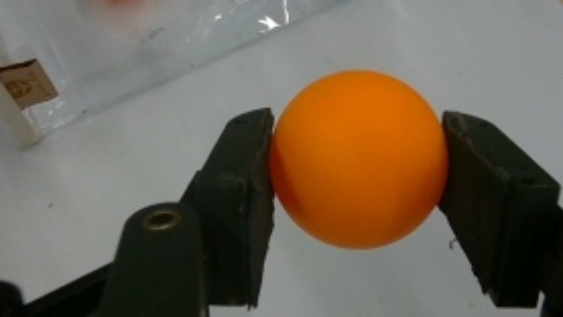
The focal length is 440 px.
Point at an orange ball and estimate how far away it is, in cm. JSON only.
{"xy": [358, 145], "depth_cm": 8.5}
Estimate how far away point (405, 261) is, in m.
0.227
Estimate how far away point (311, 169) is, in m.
0.086
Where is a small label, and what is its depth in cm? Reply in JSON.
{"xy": [23, 76], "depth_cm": 19.7}
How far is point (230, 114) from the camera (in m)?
0.254
